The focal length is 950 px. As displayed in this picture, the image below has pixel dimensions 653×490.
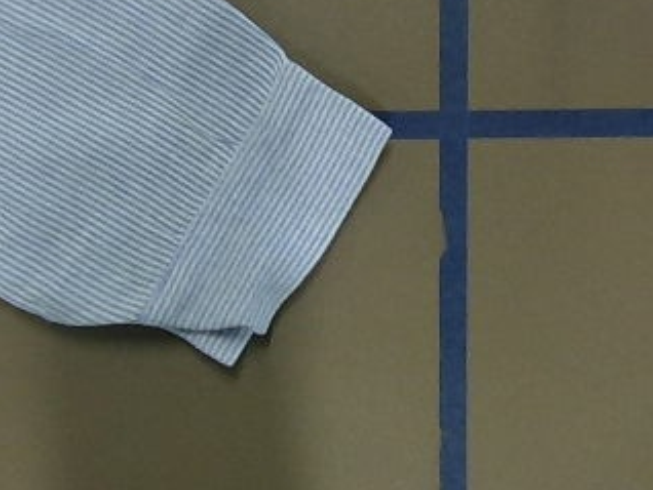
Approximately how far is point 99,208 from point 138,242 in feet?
0.06

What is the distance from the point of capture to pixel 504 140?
329 millimetres

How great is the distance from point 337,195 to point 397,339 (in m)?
0.06

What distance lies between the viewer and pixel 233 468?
34.0cm

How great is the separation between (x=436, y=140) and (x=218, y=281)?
0.09 m

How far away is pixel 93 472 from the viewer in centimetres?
34.3

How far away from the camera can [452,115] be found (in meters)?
0.33

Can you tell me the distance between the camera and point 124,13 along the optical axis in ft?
1.10

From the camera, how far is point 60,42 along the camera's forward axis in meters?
0.34

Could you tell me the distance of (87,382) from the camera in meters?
0.34

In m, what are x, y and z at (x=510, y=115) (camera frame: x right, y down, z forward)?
(0.064, -0.045, 0.329)

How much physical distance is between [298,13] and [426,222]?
3.39 inches

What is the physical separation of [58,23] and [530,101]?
0.17 m

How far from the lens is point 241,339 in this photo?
335 millimetres

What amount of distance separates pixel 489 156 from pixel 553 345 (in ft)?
0.23

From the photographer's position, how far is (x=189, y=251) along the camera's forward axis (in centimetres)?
33.2

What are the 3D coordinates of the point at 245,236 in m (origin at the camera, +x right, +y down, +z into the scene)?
(-0.028, -0.003, 0.331)

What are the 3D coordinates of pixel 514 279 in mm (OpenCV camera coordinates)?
(66, 12, 331)
